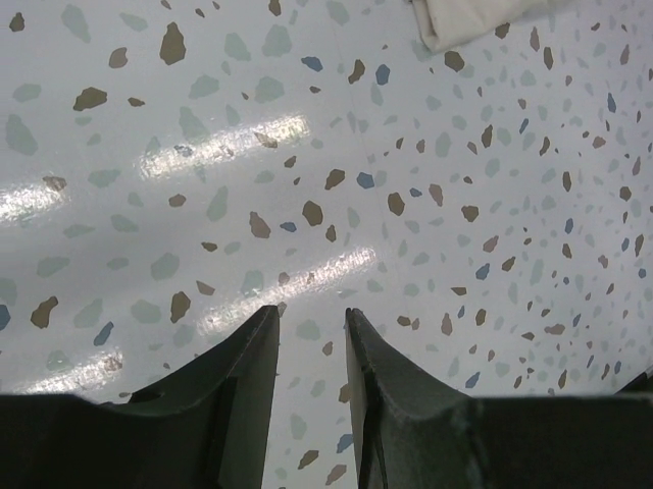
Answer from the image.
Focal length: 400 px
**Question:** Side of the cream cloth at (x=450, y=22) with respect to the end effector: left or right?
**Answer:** Right.

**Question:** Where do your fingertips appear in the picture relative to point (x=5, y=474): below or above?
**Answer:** Above.

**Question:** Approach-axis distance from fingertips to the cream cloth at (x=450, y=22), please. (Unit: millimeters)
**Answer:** Approx. 270 mm.

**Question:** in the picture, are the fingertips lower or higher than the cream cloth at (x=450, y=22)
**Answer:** Lower.

